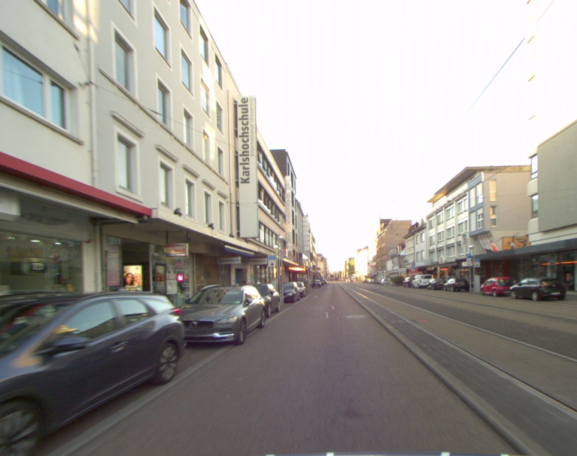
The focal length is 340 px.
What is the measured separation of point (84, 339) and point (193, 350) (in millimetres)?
3906

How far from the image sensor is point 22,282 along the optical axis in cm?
1040

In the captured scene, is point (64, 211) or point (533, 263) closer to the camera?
point (64, 211)

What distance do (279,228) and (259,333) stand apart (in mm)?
33034

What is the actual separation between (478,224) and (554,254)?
42.6ft

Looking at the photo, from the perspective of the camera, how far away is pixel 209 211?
20.2 metres

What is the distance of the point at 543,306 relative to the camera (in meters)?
15.9

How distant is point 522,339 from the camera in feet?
23.8

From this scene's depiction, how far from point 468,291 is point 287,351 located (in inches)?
1208

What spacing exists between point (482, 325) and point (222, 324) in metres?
7.77

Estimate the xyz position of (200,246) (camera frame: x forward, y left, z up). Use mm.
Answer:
(16819, 4031, -982)

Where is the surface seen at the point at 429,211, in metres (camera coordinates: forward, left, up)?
(56.70, -24.25, 2.81)

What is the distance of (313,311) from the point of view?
17.4 meters

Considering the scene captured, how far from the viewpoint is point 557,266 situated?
2375 centimetres

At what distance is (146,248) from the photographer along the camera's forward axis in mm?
13976

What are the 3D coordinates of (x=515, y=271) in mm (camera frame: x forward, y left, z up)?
(33384, -24330, -4560)

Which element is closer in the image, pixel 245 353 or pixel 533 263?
pixel 245 353

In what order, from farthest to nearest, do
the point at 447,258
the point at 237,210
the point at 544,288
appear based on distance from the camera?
the point at 447,258, the point at 237,210, the point at 544,288

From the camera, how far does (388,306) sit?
17.3 metres

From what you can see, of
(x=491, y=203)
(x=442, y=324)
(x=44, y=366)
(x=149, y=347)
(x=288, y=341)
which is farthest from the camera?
(x=491, y=203)

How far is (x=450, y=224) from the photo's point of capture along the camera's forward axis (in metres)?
46.8

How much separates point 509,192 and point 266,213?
84.7 ft

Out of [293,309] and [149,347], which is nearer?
[149,347]
